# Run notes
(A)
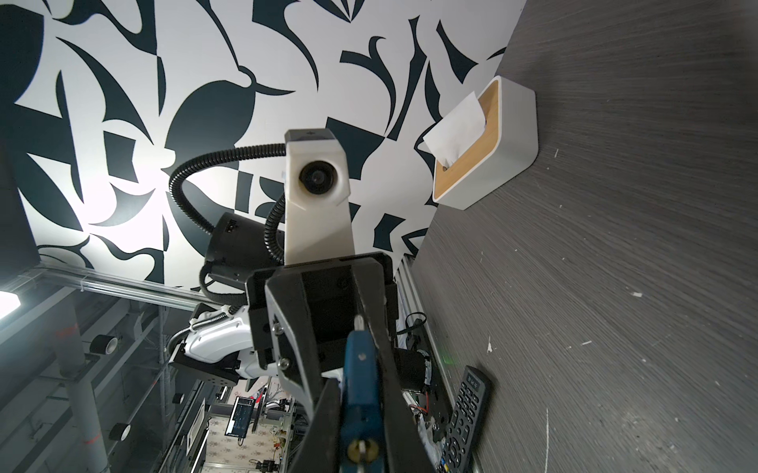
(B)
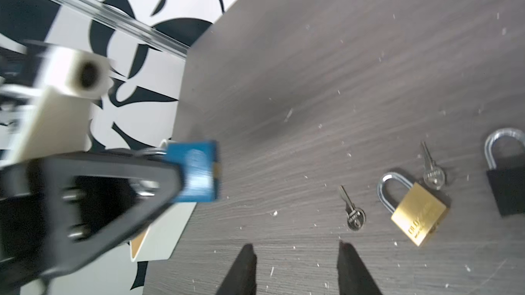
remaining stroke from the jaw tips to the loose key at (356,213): 4 inches
